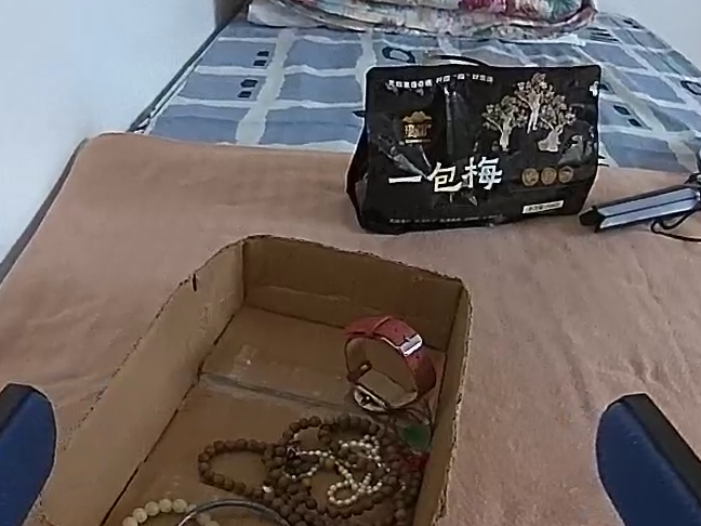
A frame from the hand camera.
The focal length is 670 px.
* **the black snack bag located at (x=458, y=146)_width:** 15 cm
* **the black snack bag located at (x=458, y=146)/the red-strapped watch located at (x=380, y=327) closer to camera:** the red-strapped watch
